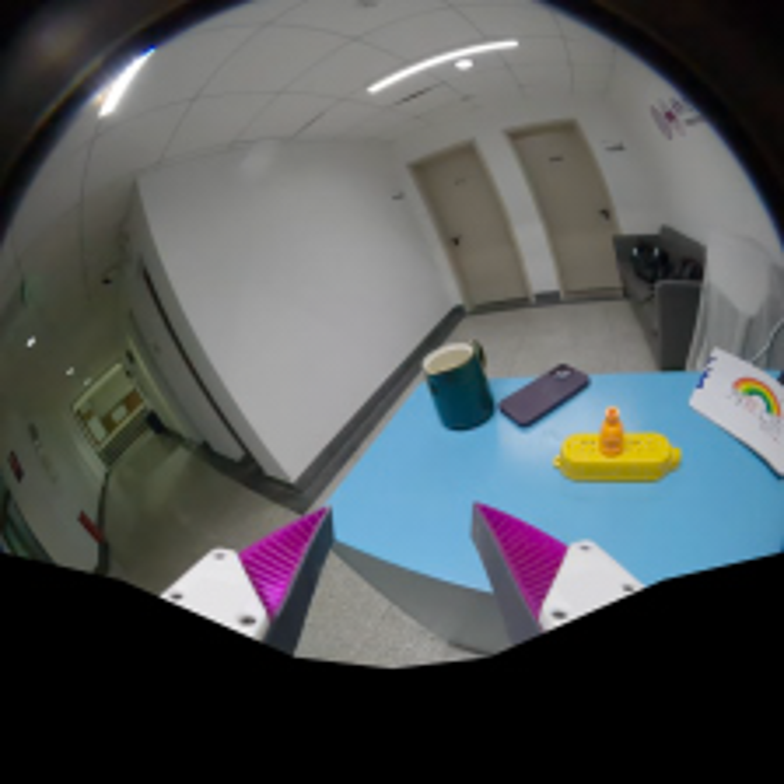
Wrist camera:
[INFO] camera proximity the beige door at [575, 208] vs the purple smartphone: the purple smartphone
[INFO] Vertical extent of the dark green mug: 4 inches
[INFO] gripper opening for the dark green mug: 3 inches
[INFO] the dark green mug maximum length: 6 inches
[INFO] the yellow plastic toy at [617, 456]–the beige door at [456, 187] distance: 147 inches
